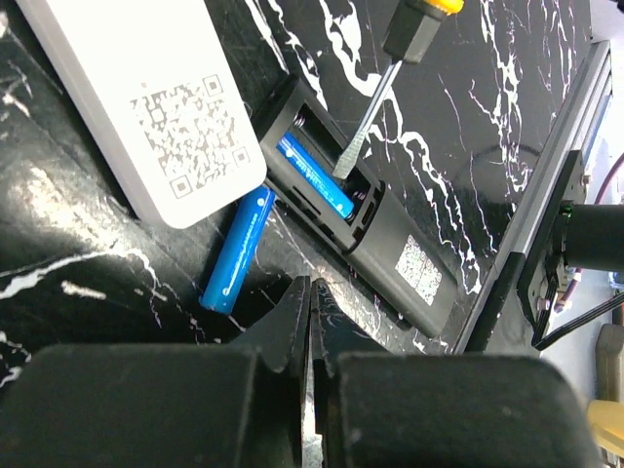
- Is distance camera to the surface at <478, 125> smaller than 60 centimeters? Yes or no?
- yes
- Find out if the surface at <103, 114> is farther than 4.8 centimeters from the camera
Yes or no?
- yes
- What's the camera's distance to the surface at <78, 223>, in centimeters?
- about 9.8 centimeters
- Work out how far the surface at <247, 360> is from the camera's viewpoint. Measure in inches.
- about 1.3 inches
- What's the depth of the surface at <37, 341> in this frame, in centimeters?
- about 9.4 centimeters
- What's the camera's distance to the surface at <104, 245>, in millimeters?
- about 103 millimeters
